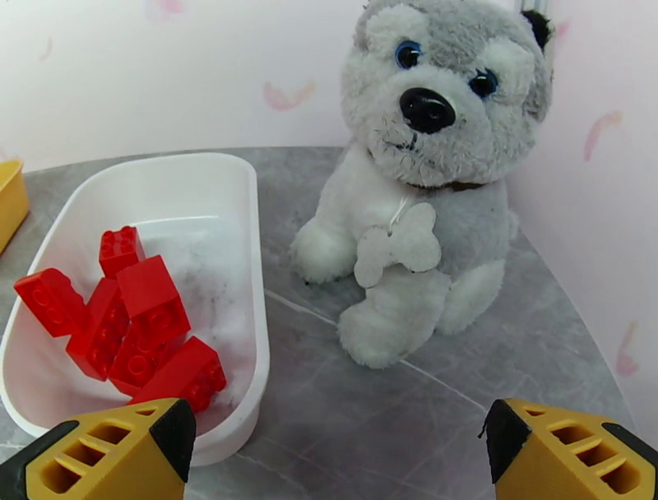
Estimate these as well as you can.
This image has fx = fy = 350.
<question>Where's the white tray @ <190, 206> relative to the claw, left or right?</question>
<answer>left</answer>
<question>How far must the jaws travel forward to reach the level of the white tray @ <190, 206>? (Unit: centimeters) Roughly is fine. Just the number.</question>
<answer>22</answer>
